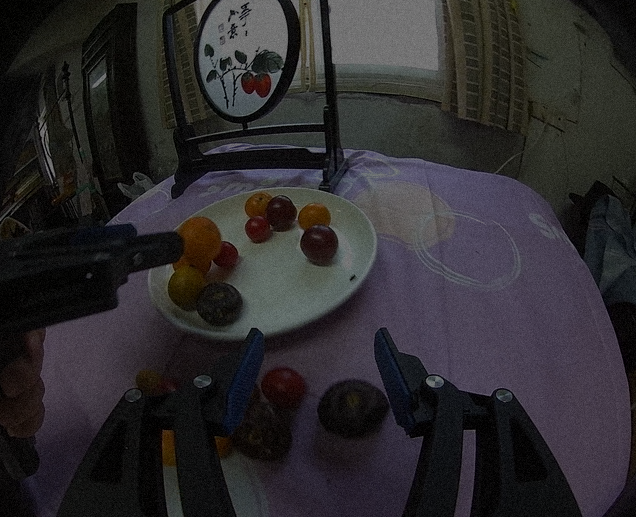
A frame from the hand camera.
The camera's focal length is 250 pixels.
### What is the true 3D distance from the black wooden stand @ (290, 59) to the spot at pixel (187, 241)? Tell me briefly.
It comes to 11.2 inches.

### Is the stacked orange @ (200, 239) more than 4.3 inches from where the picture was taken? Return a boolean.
True

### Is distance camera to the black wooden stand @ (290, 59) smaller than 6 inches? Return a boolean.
False

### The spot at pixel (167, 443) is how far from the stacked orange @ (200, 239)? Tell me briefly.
Somewhere around 6.9 inches.

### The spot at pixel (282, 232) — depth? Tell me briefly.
About 12.4 inches.

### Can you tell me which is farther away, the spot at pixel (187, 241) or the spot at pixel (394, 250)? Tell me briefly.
The spot at pixel (394, 250) is the farther one.

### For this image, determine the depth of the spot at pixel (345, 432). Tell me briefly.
I'd estimate 5.0 inches.

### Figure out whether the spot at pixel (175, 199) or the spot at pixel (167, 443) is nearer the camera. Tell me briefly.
The spot at pixel (167, 443) sits closer.

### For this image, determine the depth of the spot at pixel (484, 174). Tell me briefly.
It's 16.2 inches away.

